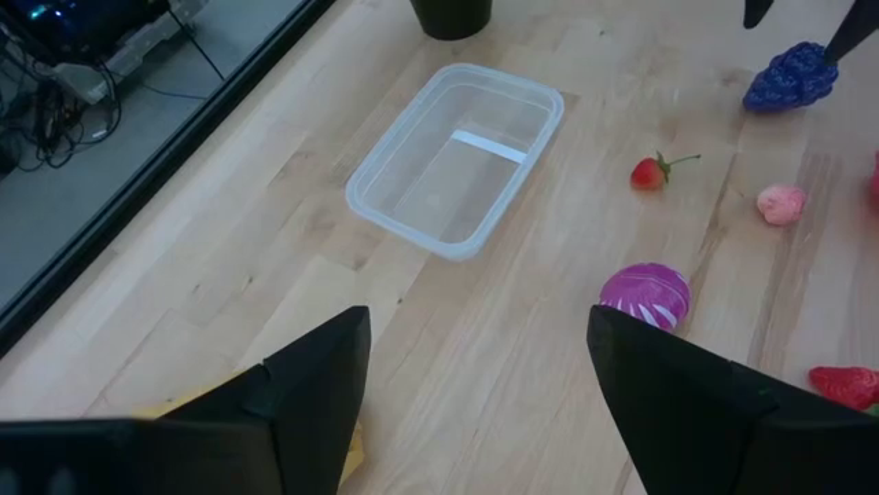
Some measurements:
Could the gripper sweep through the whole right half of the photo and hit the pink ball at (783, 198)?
yes
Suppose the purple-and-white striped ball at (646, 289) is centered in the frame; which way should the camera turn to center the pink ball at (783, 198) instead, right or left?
right
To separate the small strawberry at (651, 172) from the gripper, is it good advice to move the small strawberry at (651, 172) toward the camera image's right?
yes
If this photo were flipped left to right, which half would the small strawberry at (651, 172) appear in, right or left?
left
